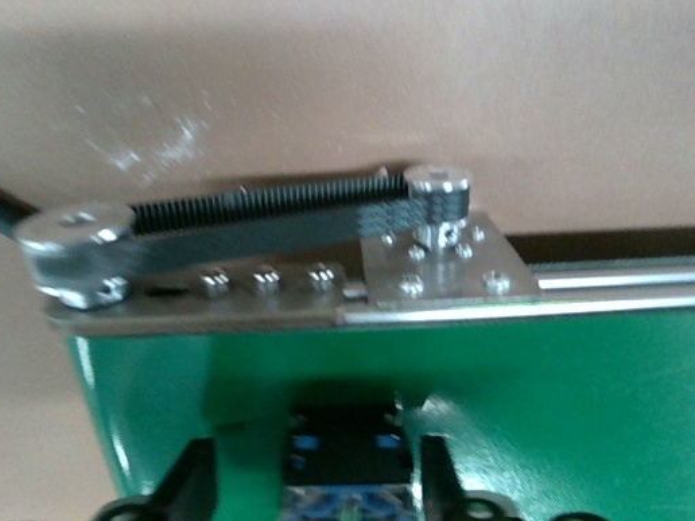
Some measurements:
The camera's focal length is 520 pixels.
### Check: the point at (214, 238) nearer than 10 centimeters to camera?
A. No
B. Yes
A

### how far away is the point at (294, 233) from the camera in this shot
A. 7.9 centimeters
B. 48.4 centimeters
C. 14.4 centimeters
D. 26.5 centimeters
C

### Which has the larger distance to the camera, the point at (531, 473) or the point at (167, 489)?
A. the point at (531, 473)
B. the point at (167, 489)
A

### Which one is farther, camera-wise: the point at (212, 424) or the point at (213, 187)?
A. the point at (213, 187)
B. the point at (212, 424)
A

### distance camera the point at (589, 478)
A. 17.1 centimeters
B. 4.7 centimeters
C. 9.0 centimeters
A

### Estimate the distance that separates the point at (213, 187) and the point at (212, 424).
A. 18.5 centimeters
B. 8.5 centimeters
B

